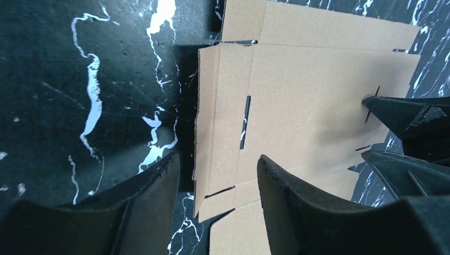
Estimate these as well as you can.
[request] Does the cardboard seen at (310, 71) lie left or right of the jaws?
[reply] Right.
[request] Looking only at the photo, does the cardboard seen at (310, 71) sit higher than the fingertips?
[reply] Yes.
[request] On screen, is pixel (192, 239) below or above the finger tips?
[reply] Below.
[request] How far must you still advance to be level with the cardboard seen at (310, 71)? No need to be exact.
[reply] 9 cm.
